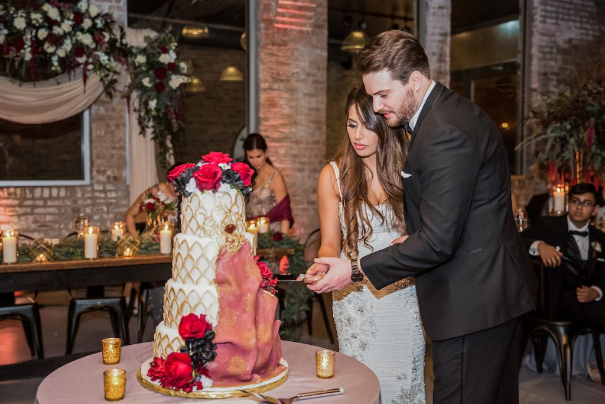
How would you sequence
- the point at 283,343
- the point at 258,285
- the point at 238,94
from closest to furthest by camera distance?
1. the point at 258,285
2. the point at 283,343
3. the point at 238,94

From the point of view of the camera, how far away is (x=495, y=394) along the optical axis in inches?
87.4

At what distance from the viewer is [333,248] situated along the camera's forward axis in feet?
9.75

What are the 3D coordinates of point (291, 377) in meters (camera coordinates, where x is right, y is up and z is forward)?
(-0.04, -0.59, 2.09)

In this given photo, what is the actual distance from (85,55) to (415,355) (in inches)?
202

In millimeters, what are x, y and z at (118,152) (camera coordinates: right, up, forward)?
(-2168, 585, 7285)

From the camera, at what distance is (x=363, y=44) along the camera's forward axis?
902 cm

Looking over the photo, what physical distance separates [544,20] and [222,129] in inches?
205

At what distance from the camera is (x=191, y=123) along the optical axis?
356 inches

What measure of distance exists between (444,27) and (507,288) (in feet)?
24.1

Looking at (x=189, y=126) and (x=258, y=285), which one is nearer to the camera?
(x=258, y=285)

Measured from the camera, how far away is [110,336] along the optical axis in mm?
6047

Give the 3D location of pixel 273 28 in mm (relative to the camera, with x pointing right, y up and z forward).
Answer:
(-356, 2160, 7691)

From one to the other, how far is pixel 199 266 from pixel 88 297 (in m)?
3.64

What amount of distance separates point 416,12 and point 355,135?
666 centimetres

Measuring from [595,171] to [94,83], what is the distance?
5450 mm

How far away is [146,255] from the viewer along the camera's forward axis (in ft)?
14.9

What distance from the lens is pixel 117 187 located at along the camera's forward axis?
7305mm

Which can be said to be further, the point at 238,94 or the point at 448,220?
the point at 238,94

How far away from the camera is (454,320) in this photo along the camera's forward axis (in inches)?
85.4

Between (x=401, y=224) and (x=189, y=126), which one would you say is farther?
(x=189, y=126)

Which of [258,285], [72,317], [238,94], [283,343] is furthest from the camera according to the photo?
[238,94]

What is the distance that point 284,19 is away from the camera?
305 inches
